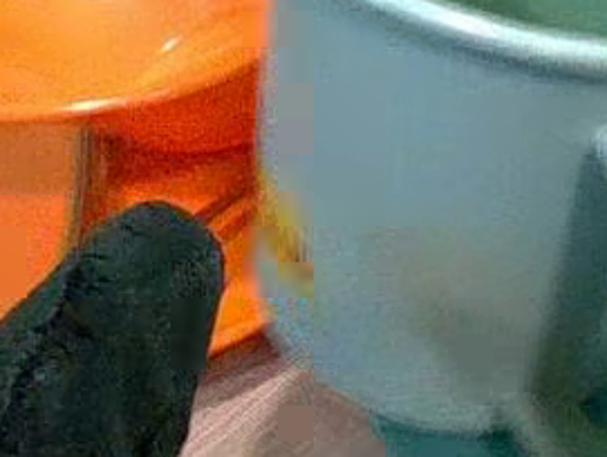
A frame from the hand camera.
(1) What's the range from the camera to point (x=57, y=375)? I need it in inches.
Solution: 2.8 inches or so.
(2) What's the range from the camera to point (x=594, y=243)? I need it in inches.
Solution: 4.9 inches or so.
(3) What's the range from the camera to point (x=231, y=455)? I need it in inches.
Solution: 7.7 inches or so.
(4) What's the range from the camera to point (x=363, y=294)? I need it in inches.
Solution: 5.6 inches or so.
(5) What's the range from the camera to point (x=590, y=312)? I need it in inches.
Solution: 5.3 inches or so.
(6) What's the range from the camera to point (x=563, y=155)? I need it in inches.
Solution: 4.6 inches or so.
